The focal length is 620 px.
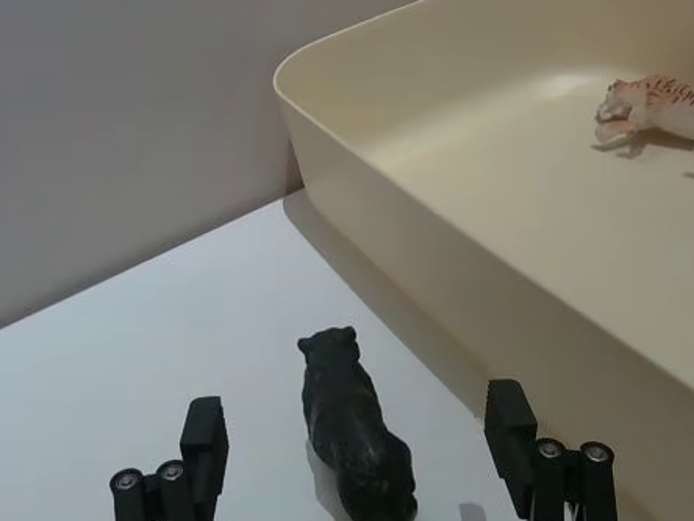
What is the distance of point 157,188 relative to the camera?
327 millimetres

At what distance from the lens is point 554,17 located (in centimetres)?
40.8

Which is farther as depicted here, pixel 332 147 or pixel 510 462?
pixel 332 147

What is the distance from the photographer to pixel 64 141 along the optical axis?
11.38 inches

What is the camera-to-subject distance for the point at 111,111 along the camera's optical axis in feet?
0.971

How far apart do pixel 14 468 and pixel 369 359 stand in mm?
151

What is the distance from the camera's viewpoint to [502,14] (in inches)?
15.47

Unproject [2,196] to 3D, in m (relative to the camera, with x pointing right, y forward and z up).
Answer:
(-0.162, 0.283, 0.030)

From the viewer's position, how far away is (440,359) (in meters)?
0.266

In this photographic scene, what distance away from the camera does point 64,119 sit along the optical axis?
0.285 m

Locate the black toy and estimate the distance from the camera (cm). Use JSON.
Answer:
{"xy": [355, 431], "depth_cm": 18.4}

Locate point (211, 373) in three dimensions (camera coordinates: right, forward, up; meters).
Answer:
(-0.060, 0.269, -0.050)

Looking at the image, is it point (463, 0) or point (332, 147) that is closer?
point (332, 147)

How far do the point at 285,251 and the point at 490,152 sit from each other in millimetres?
139

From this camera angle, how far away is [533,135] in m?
0.383

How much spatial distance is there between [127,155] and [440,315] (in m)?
0.176

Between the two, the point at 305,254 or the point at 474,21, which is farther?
the point at 474,21

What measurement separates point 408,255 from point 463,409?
65 mm
